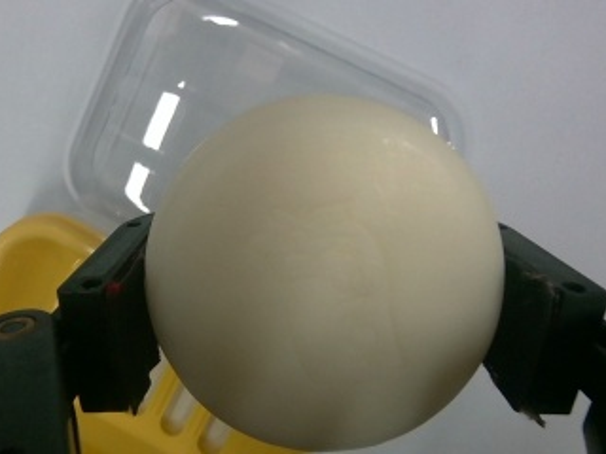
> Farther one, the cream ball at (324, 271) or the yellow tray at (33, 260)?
The yellow tray, I'd say.
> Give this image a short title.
Gripper holding a round object
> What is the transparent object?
A clear plastic container
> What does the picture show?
A black gripper holds a round, cream-colored object above a white surface with a clear plastic container and a yellow slotted tray or basket.
